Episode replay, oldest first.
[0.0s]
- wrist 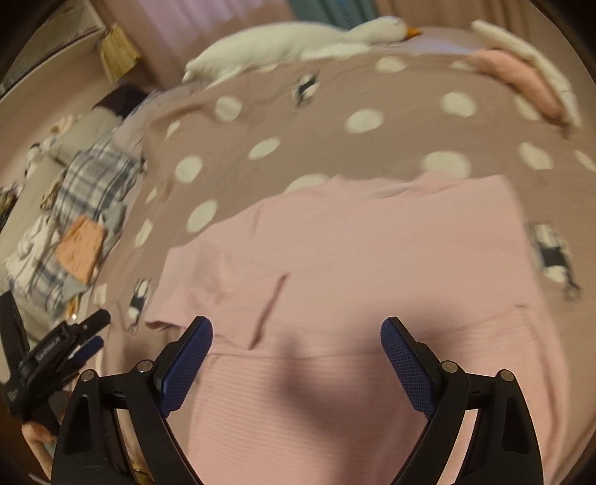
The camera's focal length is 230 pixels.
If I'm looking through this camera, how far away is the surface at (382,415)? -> 139 mm.
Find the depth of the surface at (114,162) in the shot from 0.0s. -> 681 mm.
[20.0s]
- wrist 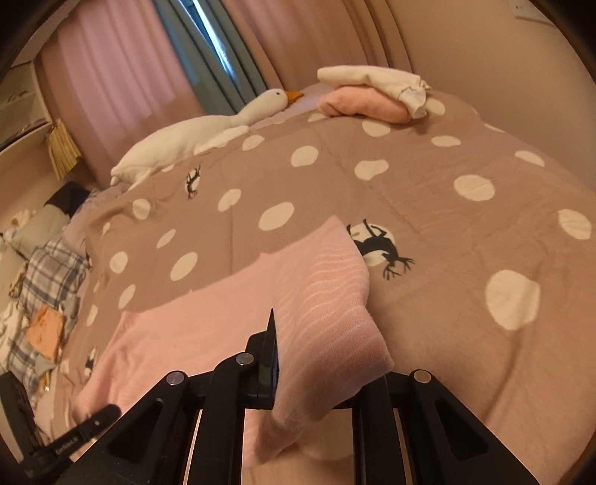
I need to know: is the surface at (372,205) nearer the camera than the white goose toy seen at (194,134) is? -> Yes
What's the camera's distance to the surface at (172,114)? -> Maybe 1051 mm.
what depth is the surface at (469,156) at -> 303 mm from the camera.
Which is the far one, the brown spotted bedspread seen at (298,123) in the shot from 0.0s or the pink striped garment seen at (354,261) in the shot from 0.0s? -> The brown spotted bedspread, I'd say.
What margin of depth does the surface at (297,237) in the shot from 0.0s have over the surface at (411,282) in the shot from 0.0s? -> 79 mm farther.
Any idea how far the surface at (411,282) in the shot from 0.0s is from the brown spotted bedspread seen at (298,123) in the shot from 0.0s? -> Roughly 383 mm in a straight line.
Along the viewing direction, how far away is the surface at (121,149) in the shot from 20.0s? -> The surface at (121,149) in the shot from 20.0s sits about 1109 mm away.
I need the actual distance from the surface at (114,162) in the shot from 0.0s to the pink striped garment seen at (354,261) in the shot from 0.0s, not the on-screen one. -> roughly 1029 mm
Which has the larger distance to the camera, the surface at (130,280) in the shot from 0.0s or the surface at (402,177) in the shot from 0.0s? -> The surface at (130,280) in the shot from 0.0s.
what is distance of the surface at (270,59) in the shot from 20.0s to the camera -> Estimated at 907 mm.
